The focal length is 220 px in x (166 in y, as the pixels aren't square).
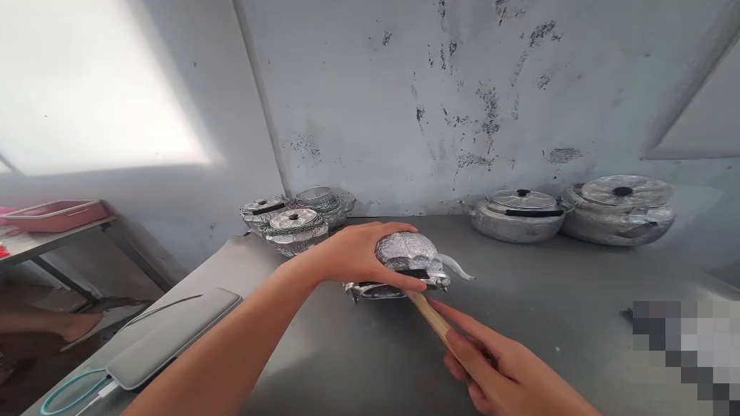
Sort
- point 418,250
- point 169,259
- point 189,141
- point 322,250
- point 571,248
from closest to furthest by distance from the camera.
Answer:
1. point 322,250
2. point 418,250
3. point 571,248
4. point 189,141
5. point 169,259

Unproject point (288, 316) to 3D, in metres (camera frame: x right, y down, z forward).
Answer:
(-0.082, 0.145, 0.210)

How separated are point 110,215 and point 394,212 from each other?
4.026 feet

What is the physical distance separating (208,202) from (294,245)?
56.8 centimetres

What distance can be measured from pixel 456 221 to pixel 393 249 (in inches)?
18.96

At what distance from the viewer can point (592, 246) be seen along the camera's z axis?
18.65 inches

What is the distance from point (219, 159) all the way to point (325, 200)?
37.9 cm

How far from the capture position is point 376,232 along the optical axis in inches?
10.97

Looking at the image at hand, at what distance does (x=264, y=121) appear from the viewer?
523 mm

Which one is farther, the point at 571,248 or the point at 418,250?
the point at 571,248

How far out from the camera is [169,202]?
0.767 m

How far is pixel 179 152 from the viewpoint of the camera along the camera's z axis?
608 mm

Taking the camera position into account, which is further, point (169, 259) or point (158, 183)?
point (169, 259)

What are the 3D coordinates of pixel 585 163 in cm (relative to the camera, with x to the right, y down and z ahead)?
(48.2, -13.1, 58.5)

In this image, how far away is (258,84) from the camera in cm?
48.6

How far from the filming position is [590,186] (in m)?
0.504

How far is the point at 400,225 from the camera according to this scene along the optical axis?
310 mm

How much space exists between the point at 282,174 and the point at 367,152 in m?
0.271

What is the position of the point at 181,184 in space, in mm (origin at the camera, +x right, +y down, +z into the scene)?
(-666, -113, 696)

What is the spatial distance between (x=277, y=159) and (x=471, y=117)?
19.65 inches

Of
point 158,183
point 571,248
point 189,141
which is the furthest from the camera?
point 158,183

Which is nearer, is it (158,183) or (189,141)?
(189,141)

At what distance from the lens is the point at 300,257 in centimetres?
23.0
